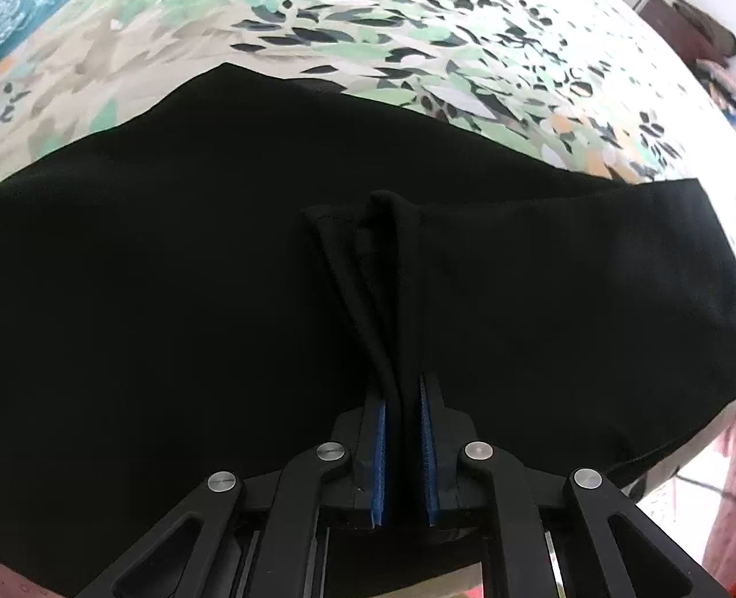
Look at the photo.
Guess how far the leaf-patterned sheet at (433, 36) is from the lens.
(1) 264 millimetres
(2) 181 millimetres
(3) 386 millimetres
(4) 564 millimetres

(1) 264 millimetres

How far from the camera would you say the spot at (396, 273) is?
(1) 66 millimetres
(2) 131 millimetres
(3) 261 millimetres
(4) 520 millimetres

(2) 131 millimetres

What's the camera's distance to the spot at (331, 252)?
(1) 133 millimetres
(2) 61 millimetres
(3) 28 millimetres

(1) 133 millimetres

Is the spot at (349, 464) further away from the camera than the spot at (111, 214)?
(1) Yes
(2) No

(2) No

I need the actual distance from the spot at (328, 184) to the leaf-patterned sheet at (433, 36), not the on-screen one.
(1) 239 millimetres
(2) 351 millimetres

(1) 239 millimetres

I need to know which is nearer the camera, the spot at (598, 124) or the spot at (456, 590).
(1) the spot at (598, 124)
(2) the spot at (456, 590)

(2) the spot at (456, 590)

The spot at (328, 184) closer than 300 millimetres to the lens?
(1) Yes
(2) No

(1) Yes

